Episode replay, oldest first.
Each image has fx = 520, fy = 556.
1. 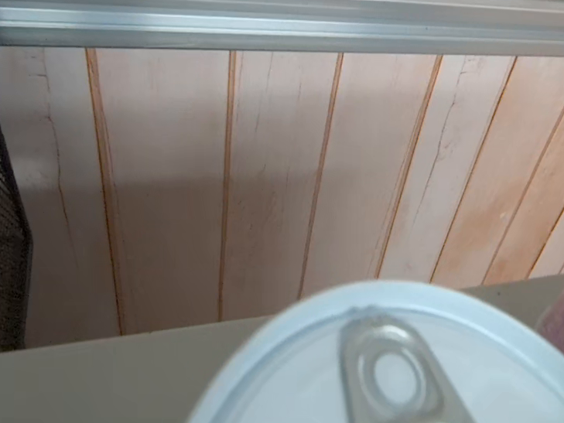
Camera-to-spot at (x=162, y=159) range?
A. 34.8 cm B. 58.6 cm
A.

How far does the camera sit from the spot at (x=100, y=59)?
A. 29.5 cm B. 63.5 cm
A.

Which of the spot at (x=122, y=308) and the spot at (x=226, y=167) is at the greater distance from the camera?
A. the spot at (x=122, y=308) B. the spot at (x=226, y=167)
A.

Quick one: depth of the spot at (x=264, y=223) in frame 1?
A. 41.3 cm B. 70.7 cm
A.

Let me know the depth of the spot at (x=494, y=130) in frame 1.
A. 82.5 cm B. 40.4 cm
B.

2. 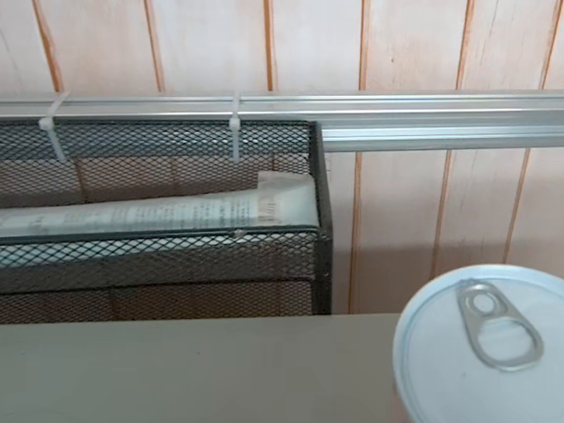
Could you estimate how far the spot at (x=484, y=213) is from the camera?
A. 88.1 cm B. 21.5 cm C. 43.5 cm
C.

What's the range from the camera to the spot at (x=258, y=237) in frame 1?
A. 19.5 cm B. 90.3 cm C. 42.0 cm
C.

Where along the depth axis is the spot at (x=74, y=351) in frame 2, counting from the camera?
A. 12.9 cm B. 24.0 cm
B.

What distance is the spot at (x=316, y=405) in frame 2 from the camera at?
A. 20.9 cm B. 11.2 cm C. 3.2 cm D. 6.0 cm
A.

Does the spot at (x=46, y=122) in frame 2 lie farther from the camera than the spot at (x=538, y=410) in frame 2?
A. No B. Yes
B.

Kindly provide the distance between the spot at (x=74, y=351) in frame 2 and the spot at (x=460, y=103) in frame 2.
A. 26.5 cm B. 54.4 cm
A.

